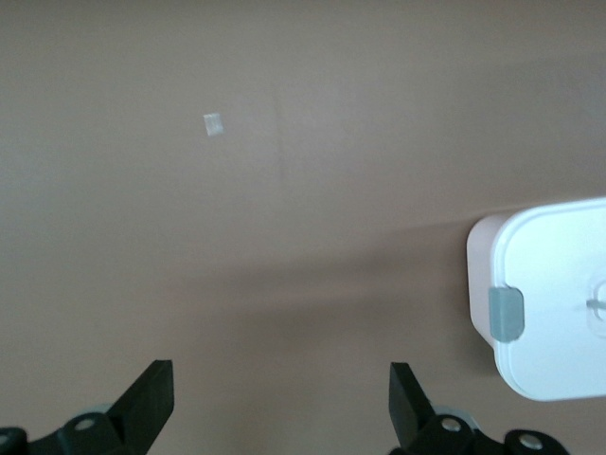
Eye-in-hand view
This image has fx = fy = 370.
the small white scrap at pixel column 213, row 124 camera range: 550 millimetres
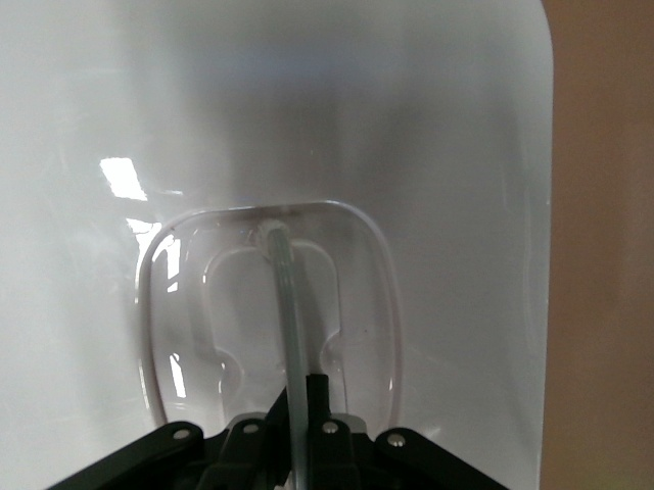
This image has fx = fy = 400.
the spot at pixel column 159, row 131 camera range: 136 millimetres
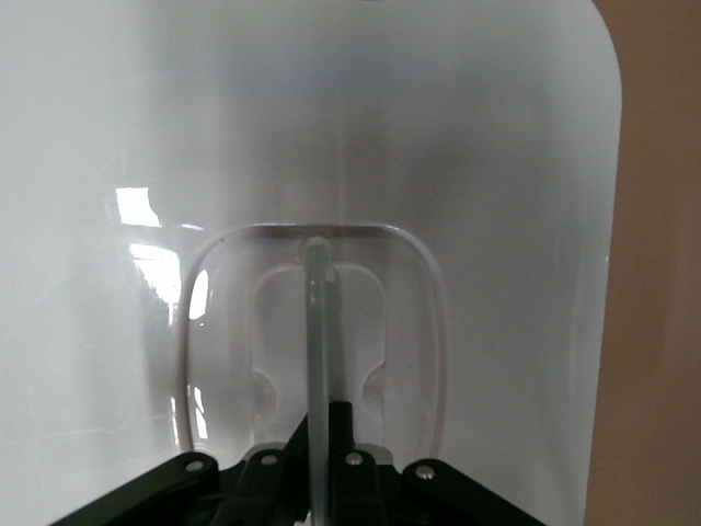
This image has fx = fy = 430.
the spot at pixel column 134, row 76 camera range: 134 millimetres
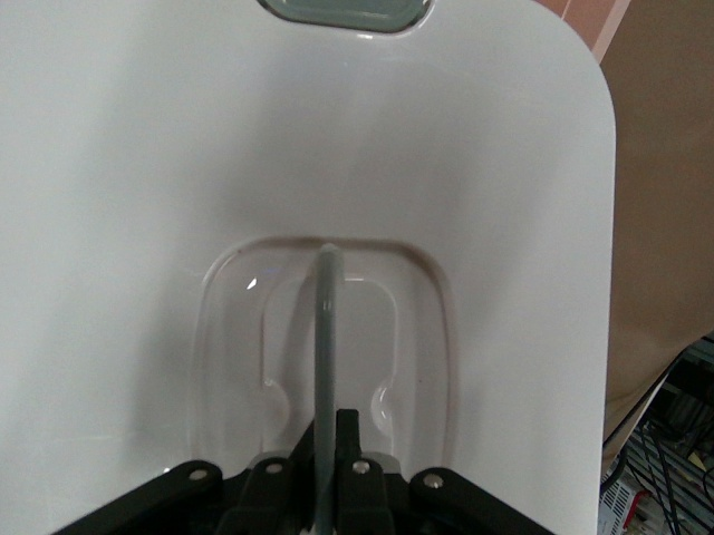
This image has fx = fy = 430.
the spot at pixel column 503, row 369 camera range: 172 millimetres
